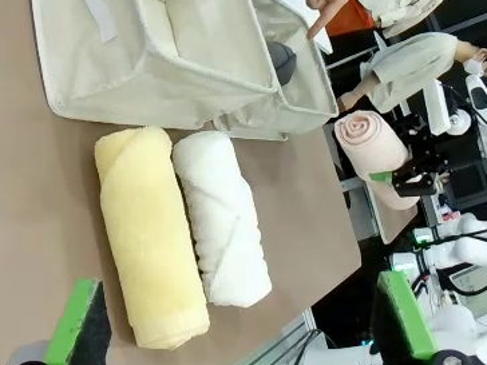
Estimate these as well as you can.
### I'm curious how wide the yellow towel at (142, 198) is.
3.0 in wide.

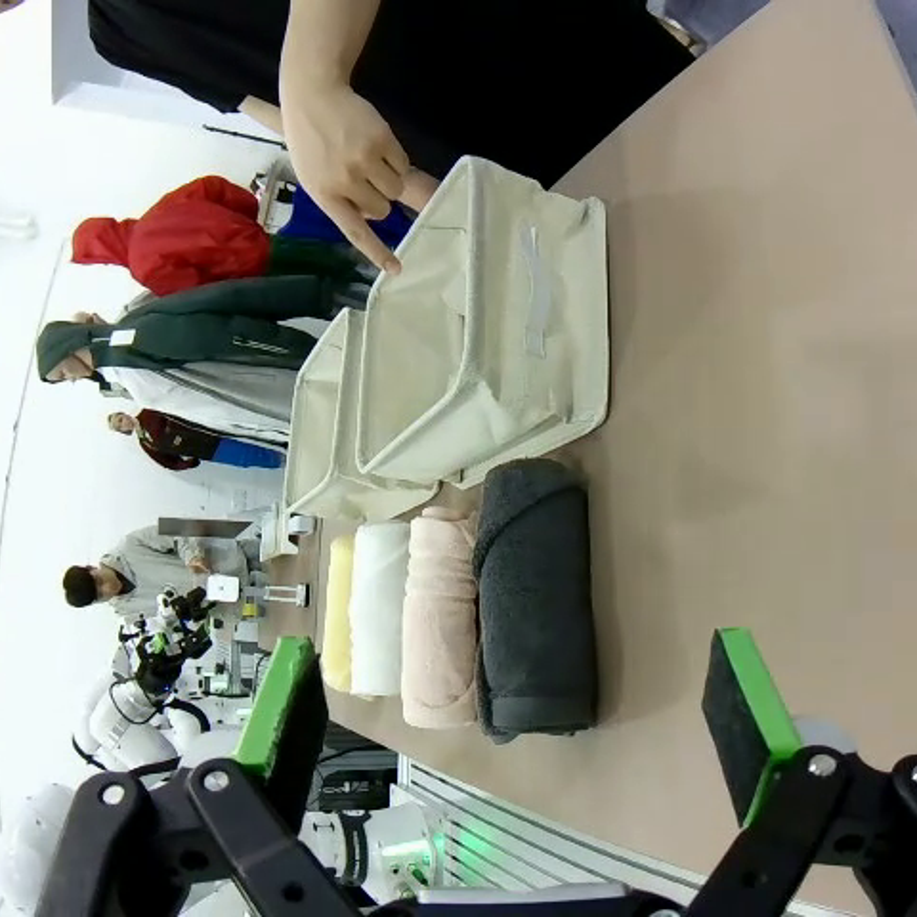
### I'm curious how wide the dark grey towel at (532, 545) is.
3.2 in wide.

